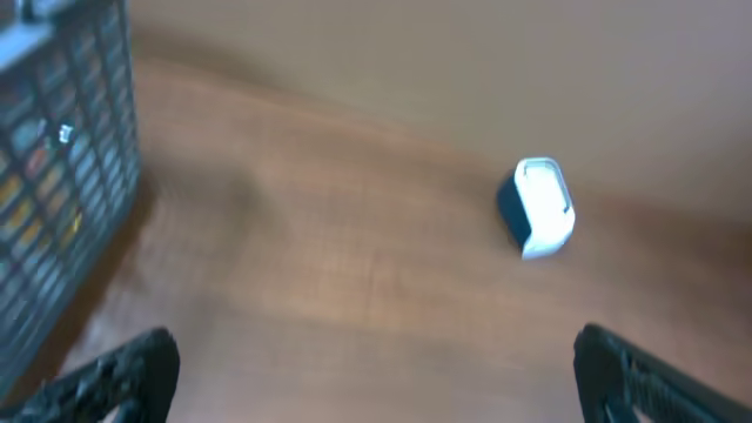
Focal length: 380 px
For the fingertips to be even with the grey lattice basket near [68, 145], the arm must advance one hundred ninety-eight millimetres.
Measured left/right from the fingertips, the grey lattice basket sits two hundred twenty-five millimetres left.
